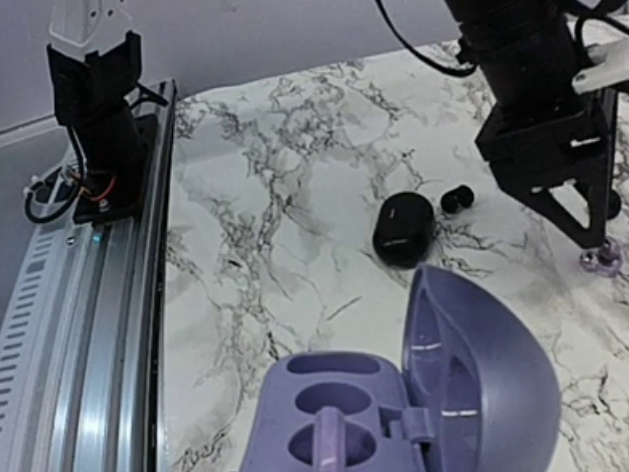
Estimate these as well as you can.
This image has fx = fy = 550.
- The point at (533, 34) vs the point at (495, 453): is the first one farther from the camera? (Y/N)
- Y.
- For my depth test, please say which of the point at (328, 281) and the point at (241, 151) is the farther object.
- The point at (241, 151).
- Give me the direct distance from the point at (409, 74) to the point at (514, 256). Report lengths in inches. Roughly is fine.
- About 13 inches.
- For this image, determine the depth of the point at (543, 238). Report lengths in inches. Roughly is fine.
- About 15 inches.
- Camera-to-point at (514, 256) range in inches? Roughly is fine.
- About 14 inches.
